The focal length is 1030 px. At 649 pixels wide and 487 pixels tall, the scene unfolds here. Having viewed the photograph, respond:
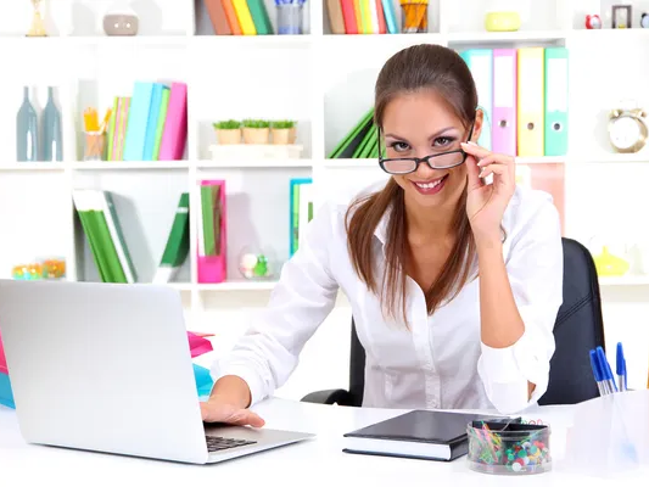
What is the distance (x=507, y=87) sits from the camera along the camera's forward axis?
3.32 m

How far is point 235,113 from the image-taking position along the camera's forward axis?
11.7 feet

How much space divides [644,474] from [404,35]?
2368 millimetres

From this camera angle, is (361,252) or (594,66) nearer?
(361,252)

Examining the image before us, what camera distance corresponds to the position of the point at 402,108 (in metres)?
1.80

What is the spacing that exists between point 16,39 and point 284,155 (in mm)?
957

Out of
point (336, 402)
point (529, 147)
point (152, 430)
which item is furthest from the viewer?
point (529, 147)

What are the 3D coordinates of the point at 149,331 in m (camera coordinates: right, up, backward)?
(-0.21, -0.11, -1.24)

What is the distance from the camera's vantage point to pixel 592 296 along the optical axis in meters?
2.01

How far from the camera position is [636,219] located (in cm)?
354

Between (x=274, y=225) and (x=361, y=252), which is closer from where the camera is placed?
(x=361, y=252)

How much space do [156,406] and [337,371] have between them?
2.32 metres

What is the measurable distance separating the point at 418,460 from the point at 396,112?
725mm

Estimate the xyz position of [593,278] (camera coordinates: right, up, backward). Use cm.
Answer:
(53, -7, -201)

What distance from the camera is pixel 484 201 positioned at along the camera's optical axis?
1.73 metres

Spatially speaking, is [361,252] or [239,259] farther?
[239,259]

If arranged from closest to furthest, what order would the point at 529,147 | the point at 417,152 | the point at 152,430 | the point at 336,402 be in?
1. the point at 152,430
2. the point at 417,152
3. the point at 336,402
4. the point at 529,147

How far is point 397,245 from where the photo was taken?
6.33 feet

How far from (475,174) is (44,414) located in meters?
0.80

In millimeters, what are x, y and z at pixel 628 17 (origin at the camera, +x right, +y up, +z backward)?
(1015, 753, -3422)

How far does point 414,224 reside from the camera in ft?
6.44

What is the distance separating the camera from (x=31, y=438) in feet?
4.62

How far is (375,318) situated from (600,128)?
189 cm
